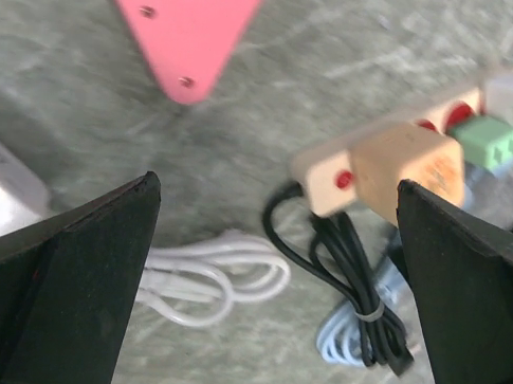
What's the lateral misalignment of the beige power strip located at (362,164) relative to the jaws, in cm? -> 5.5 centimeters to the right
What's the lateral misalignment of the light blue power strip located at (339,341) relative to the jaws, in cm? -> 5.0 centimeters to the right
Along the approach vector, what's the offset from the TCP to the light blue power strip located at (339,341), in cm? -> 2.3 centimeters
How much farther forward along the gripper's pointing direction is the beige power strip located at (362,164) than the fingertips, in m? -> 0.098 meters
